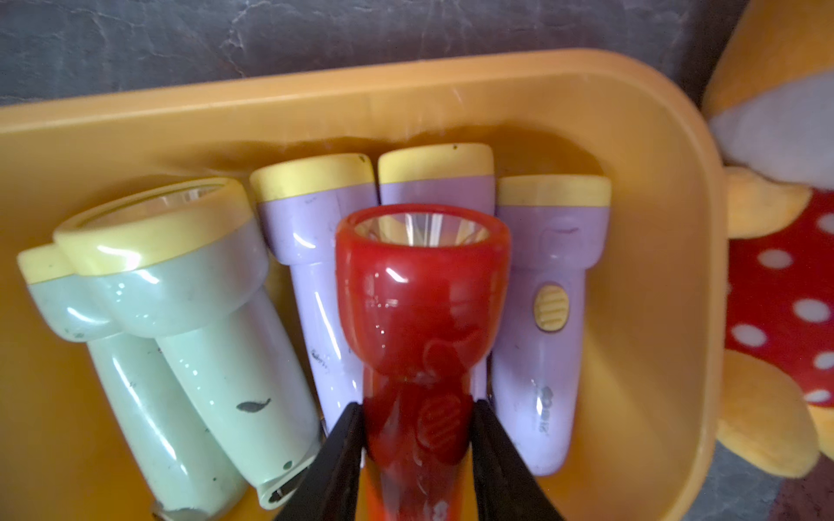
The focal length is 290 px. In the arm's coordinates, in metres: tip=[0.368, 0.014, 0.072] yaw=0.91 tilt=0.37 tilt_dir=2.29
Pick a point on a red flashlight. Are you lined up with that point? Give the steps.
Red flashlight: pixel (421, 257)
Spot straight below the gripper: (413, 422)
Error right in the picture ≈ -0.001 m
Error up in the picture ≈ 0.053 m
Picture right, in the arm's axes = (cos(yaw), sin(yaw)) = (cos(0.91), sin(0.91)) = (0.614, 0.790)
Picture up, in the arm's axes = (-sin(yaw), cos(yaw)) = (-0.790, 0.614)
Move = error right × picture right + error up × picture up = -0.001 × (0.614, 0.790) + 0.053 × (-0.790, 0.614) = (-0.042, 0.032) m
Goal = tip + move = (0.368, 0.014) + (-0.042, 0.032) = (0.326, 0.046) m
Distance to move = √((-0.042)² + 0.032²) = 0.053 m
Lined up (within 0.02 m)? 0.053 ≥ 0.02, so no
